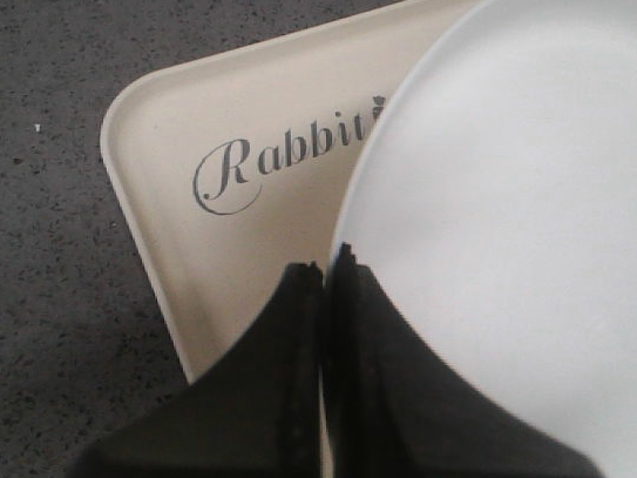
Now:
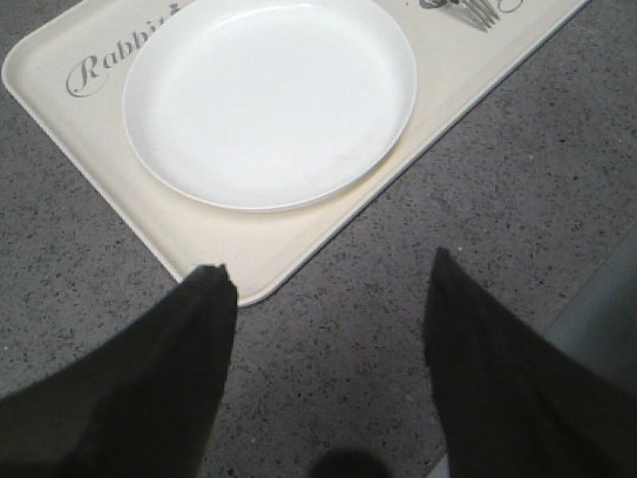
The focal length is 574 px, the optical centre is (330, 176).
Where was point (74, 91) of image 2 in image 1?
[204, 196]
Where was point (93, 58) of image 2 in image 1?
[244, 145]
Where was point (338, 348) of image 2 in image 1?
out of view
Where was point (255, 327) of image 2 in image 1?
out of view
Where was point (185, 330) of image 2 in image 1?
on the gripper
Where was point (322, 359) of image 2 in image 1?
out of view
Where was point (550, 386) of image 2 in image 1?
on the gripper
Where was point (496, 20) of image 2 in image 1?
out of view
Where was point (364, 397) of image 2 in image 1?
out of view
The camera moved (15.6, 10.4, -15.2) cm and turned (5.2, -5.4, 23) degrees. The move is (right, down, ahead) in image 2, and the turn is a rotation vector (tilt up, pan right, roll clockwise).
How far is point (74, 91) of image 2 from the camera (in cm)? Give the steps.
In image 1: (204, 196)
Lens distortion: small
Corrected for the turn = (204, 196) rotated by (-5.2, 5.4, -23) degrees = (285, 283)
Disparity in x = 285 − 74 = 211 px
Pixels from centre = 285 − 330 = -45 px
Depth = (focal length × move right − pixels from centre × move ahead) ÷ disparity = (574 × 15.6 − (-45) × (-15.2)) ÷ 211 = (8954.4 − 684) ÷ 211 = 8270.4 ÷ 211 = 39.2 cm
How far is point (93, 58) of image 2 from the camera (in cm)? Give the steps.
In image 1: (244, 145)
Lens distortion: small
Corrected for the turn = (244, 145) rotated by (-5.2, 5.4, -23) degrees = (302, 221)
Disparity in x = 302 − 93 = 209 px
Pixels from centre = 302 − 330 = -28 px
Depth = (focal length × move right − pixels from centre × move ahead) ÷ disparity = (574 × 15.6 − (-28) × (-15.2)) ÷ 209 = (8954.4 − 425.6) ÷ 209 = 8528.8 ÷ 209 = 40.8 cm
